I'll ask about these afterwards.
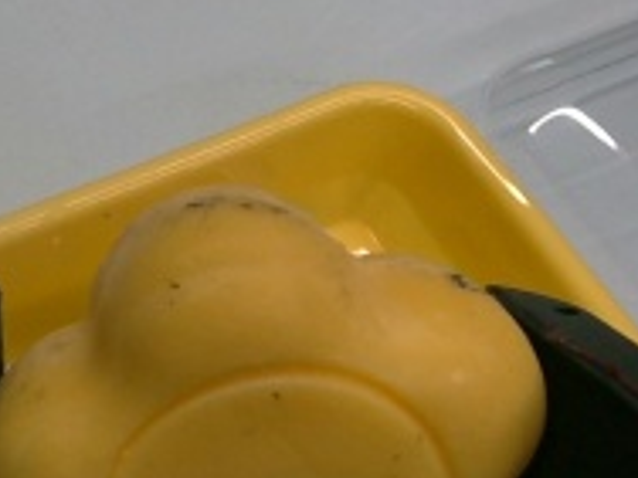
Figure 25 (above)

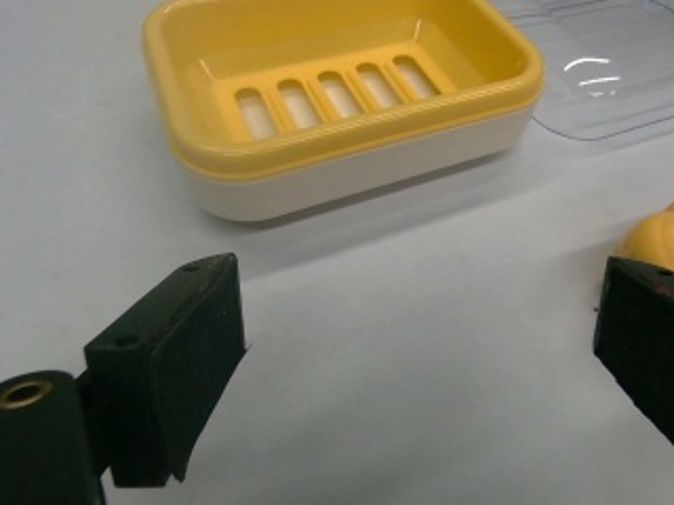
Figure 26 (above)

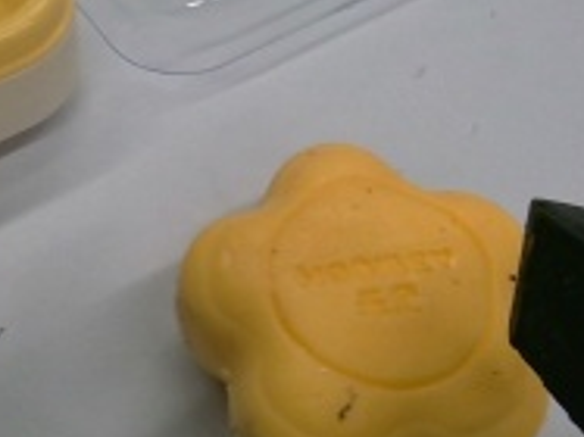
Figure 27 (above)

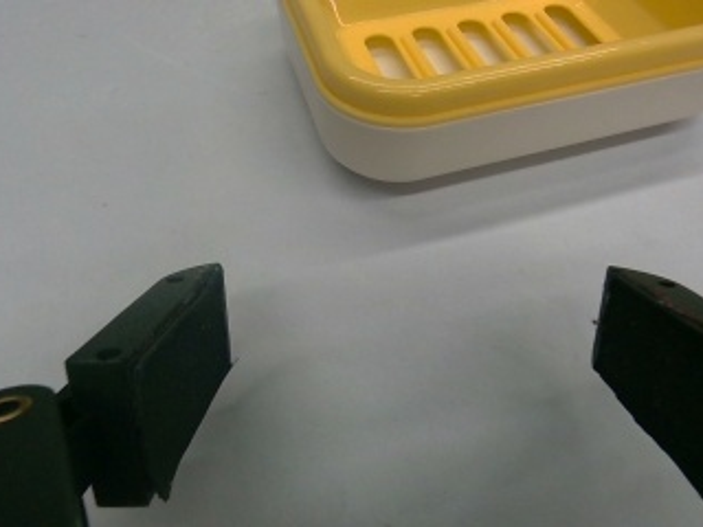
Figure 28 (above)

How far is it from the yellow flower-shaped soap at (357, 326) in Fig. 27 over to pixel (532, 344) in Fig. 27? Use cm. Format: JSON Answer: {"answer_cm": 2.5}
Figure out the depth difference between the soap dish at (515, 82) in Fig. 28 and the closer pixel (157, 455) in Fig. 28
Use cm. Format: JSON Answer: {"answer_cm": 4.5}
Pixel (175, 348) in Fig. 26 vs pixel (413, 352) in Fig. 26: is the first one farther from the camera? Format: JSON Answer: {"answer": false}
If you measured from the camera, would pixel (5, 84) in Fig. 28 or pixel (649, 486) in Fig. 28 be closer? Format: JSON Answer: {"answer": "pixel (649, 486) in Fig. 28"}
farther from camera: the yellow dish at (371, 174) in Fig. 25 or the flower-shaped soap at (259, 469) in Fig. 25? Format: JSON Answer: {"answer": "yellow dish"}
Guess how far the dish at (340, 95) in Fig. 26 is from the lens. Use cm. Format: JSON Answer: {"answer_cm": 19.1}
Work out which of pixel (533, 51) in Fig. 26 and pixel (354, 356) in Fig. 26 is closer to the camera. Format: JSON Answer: {"answer": "pixel (354, 356) in Fig. 26"}
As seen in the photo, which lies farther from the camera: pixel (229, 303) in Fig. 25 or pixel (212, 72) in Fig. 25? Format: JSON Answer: {"answer": "pixel (212, 72) in Fig. 25"}
